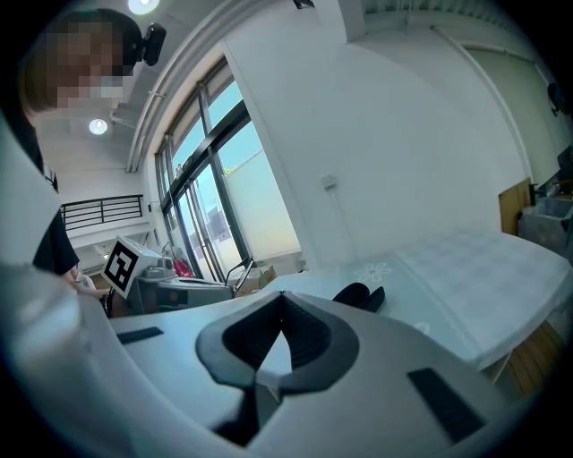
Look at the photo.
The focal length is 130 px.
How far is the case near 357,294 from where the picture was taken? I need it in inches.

14.3 inches

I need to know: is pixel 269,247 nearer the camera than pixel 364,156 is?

nope

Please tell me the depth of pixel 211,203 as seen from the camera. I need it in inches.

73.7 inches

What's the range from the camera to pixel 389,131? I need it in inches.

25.3 inches

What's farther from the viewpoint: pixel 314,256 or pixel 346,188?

pixel 314,256

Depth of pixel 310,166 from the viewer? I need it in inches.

35.9 inches

